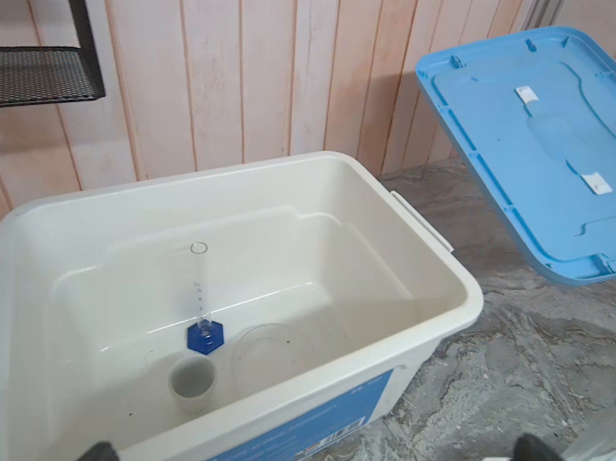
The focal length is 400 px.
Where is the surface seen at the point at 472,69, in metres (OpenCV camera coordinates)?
(0.208, -0.190, 0.499)

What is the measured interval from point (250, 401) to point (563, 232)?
1.063 feet

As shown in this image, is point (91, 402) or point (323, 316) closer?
point (91, 402)

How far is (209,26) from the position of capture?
18.37 inches

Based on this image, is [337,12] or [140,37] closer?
[140,37]

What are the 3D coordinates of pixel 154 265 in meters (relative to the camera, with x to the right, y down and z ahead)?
(-0.155, 0.034, 0.404)

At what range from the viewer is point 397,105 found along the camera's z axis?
2.254 feet

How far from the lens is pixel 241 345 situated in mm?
448

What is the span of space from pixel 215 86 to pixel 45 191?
0.231 m

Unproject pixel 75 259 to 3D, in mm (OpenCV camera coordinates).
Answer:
(-210, 25, 363)

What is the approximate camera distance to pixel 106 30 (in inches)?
16.43

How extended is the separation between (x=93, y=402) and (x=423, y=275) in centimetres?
33.0

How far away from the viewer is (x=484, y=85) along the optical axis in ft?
1.584

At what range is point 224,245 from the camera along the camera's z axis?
43.2 centimetres

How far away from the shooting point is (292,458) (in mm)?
338

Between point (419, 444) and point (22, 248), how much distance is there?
387mm

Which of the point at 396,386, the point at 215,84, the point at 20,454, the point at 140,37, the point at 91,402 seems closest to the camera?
the point at 20,454

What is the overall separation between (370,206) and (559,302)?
1.141 ft

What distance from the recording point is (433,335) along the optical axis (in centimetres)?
27.2

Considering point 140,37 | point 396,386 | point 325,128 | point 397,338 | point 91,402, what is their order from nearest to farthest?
point 397,338 < point 396,386 < point 91,402 < point 140,37 < point 325,128

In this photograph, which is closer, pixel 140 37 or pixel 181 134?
pixel 140 37

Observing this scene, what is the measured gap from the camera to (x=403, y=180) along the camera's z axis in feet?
2.464

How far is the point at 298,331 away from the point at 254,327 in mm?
51
